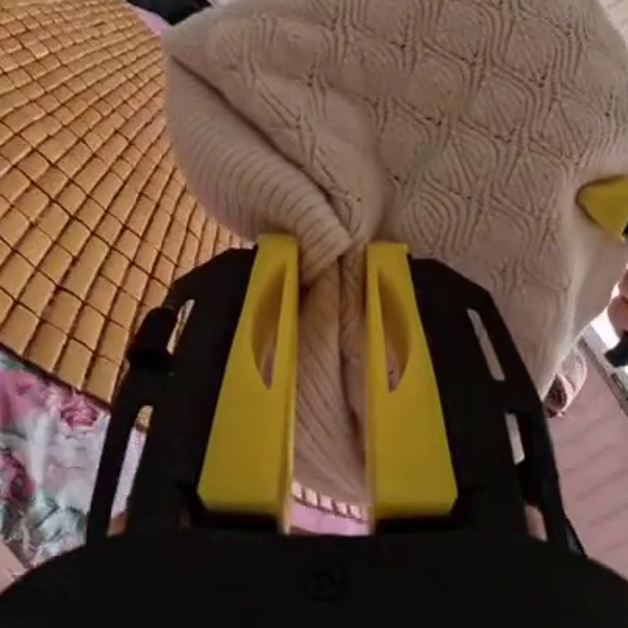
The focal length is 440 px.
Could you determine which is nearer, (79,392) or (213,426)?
(213,426)

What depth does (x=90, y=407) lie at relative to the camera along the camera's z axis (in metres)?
0.315

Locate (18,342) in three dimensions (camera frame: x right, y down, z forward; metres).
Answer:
(-0.217, 0.029, 0.288)

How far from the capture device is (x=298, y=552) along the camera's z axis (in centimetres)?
5.5

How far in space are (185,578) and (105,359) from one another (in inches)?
13.11

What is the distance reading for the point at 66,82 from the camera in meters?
0.481

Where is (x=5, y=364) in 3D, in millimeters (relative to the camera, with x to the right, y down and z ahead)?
(-219, 44, 274)

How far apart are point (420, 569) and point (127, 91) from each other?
73.3 centimetres

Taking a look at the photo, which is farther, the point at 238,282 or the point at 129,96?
the point at 129,96

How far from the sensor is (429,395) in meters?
0.080

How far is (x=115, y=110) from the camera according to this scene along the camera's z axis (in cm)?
54.7

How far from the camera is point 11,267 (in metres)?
0.310

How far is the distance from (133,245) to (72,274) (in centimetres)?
9.7

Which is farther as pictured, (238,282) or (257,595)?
(238,282)

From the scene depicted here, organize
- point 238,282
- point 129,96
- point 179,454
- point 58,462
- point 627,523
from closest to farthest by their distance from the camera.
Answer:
point 179,454
point 238,282
point 58,462
point 129,96
point 627,523

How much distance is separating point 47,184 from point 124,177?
12.6cm

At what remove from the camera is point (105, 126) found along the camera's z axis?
50.9cm

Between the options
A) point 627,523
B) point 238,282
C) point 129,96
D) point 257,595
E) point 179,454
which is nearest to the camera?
point 257,595

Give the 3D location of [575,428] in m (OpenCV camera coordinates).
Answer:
(1.209, 0.582, 1.843)

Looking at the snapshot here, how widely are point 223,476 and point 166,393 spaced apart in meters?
0.020

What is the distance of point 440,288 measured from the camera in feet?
0.330

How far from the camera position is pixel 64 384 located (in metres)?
0.304

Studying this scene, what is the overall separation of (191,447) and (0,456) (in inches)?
10.31
